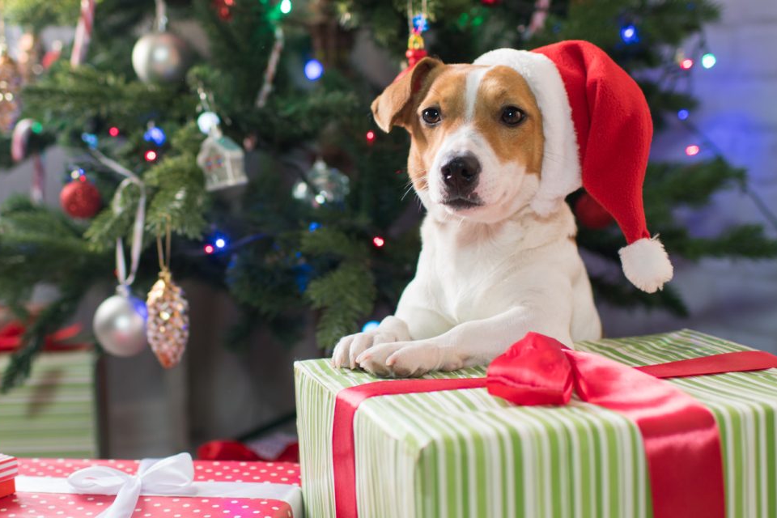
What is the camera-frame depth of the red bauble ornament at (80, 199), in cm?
144.0
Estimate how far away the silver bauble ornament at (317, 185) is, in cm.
141.1
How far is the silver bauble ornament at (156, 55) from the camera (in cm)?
138.3
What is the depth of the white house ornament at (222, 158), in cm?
123.4
